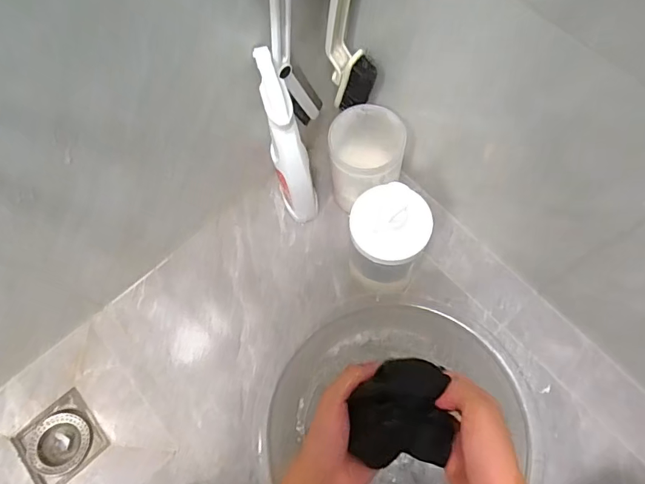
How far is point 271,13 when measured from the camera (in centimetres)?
46.2

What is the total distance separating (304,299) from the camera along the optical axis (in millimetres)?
669

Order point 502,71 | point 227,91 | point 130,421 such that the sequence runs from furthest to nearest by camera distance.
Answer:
point 130,421, point 227,91, point 502,71

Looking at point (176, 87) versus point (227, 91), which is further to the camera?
point (227, 91)

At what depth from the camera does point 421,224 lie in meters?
0.506

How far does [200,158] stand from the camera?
0.594 meters

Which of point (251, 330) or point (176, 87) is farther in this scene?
point (251, 330)

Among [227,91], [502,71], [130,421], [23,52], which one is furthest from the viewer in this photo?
[130,421]

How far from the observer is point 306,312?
26.08 inches

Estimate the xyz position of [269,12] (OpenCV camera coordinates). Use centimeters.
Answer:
(-5.3, -22.8, 46.0)

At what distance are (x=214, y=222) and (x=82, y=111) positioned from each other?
307 mm

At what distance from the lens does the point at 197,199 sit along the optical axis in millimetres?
656

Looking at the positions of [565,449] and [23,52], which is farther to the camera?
[565,449]

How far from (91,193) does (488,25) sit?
430 mm

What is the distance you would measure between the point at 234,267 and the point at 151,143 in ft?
0.786

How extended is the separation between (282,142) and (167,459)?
0.428 meters

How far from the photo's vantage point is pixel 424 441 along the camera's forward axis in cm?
43.4

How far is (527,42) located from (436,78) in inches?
5.51

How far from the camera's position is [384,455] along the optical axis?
43.6cm

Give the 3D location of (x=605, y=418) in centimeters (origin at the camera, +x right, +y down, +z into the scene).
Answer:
(35.8, 22.4, 58.6)

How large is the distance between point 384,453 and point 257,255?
348 millimetres

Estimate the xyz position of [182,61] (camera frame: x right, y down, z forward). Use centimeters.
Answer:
(-13.9, -17.9, 45.9)

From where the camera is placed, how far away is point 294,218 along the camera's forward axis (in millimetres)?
709
